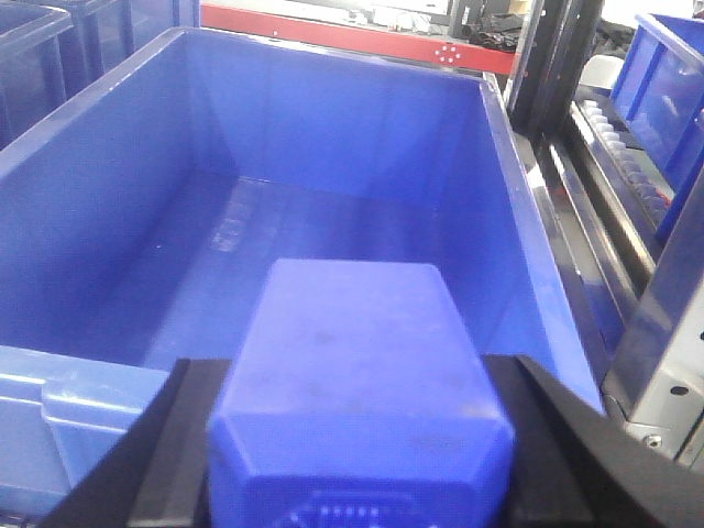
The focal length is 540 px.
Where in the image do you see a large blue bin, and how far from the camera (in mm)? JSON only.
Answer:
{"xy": [329, 219], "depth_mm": 633}

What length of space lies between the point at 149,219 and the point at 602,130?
765 mm

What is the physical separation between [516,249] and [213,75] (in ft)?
1.35

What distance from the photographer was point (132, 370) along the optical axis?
0.24 meters

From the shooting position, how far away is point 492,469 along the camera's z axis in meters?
0.07

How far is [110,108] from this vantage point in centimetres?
44.9

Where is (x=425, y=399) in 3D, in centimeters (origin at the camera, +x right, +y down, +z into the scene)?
(1.0, 2.0, 7.2)

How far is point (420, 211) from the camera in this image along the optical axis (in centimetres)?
67.1

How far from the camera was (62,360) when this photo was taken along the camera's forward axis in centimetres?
24.1

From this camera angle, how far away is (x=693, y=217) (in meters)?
0.37

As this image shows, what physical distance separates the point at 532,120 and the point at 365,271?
90.6cm

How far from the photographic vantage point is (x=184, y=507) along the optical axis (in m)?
0.07

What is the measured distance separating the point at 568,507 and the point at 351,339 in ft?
0.12

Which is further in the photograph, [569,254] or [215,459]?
[569,254]

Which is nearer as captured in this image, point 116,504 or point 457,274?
point 116,504

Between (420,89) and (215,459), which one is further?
(420,89)

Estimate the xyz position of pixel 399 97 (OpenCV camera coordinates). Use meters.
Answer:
(0.055, -0.168, 0.614)

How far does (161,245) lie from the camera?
55.5 centimetres
